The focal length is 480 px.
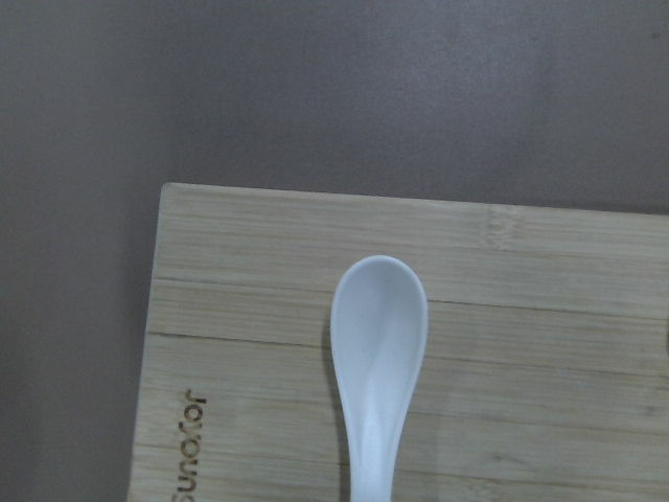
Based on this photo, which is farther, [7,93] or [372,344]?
[7,93]

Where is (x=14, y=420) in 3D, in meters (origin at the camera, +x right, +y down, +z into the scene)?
(-0.141, 0.075, 0.211)

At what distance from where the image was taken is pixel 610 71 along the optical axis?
21.6cm

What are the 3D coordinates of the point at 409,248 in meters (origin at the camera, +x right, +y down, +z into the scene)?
(0.031, 0.000, 0.203)

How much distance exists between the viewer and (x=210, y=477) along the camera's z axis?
19.8 cm

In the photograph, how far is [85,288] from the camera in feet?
0.705

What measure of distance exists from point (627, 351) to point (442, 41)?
15.4cm

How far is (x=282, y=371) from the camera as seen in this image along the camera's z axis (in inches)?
7.92

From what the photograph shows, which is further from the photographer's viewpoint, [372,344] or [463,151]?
[463,151]

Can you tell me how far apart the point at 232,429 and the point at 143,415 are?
0.125 ft

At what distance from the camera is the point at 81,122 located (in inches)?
8.71

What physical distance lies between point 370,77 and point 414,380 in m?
0.133

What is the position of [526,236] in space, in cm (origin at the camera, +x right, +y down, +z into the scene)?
(7.9, -0.5, 20.1)

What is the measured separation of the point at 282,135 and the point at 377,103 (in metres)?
0.045

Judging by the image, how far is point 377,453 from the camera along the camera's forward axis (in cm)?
17.7

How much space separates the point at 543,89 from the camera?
0.217 m

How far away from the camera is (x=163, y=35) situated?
0.733ft

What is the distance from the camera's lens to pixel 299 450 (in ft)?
0.649

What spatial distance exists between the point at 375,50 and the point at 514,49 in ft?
0.206
